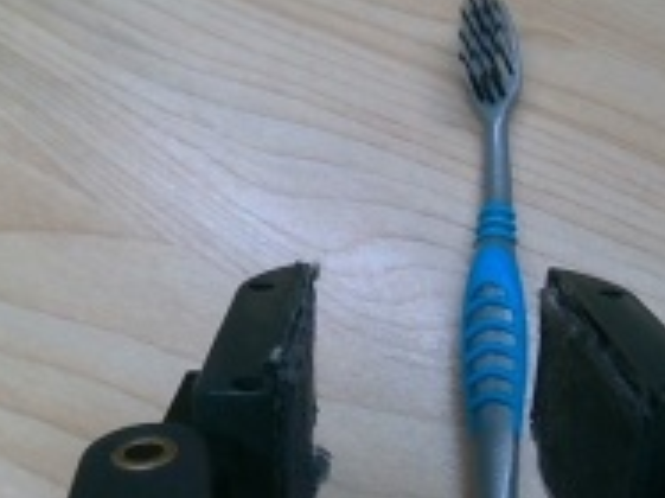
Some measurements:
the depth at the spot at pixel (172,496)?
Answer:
Roughly 0.064 metres
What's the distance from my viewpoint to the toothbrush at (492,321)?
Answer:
Roughly 0.148 metres
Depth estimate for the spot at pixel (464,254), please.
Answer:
Roughly 0.168 metres
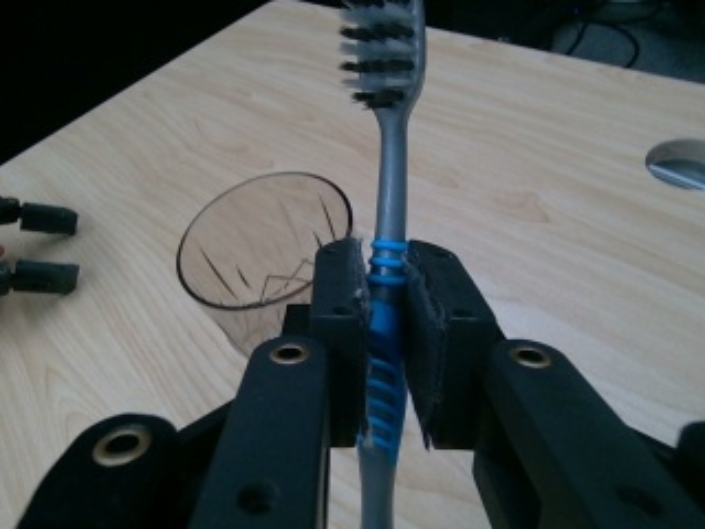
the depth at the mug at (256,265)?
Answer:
Roughly 0.245 metres
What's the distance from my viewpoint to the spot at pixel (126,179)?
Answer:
Roughly 0.438 metres
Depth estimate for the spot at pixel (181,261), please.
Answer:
Roughly 0.199 metres
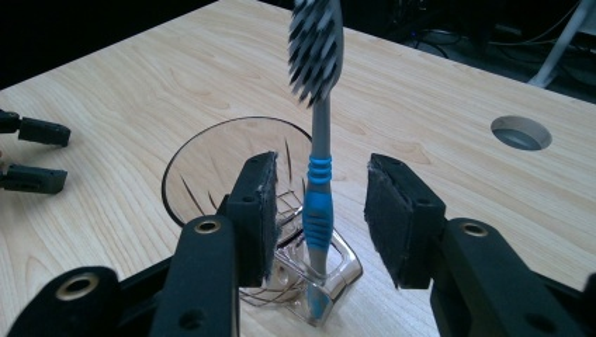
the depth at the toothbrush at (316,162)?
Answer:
Roughly 0.105 metres
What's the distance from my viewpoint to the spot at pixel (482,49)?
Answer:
Roughly 1.478 metres
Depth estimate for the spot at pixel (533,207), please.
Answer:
Roughly 0.234 metres
